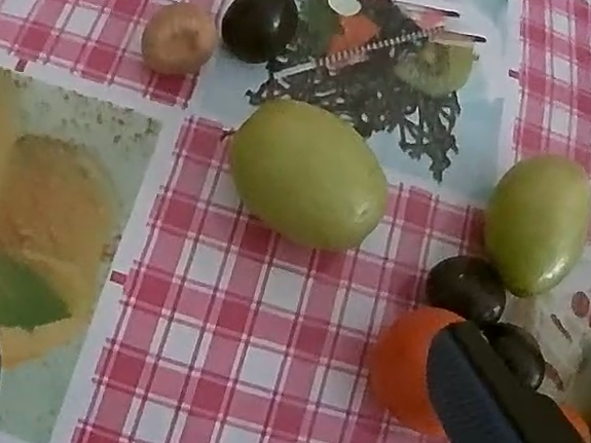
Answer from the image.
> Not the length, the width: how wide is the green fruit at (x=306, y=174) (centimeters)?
about 5.1 centimeters
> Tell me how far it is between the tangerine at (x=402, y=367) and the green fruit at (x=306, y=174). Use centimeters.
about 6.3 centimeters
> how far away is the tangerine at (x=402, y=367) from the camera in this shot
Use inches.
about 6.6 inches
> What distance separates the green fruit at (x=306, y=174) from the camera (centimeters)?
about 18.2 centimeters
